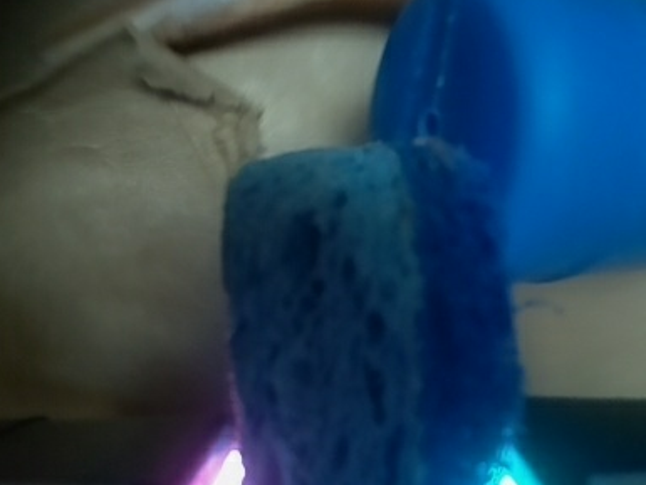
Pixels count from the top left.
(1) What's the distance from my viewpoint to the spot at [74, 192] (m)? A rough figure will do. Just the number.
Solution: 0.09
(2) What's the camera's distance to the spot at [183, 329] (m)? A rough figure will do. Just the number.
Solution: 0.09
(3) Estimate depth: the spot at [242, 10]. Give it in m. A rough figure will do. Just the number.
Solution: 0.08
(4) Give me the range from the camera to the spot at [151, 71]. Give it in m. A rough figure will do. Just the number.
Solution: 0.08
